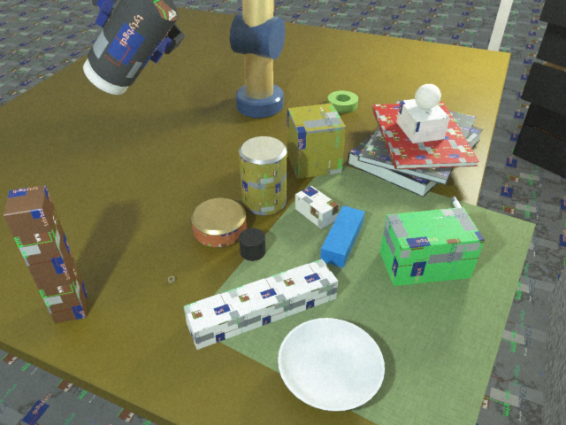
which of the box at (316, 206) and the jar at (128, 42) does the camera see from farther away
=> the box
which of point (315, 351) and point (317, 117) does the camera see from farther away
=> point (317, 117)
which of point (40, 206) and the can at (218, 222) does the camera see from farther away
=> the can at (218, 222)
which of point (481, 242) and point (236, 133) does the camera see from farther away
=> point (236, 133)
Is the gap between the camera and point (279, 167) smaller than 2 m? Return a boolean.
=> true
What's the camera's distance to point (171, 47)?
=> 0.712 m
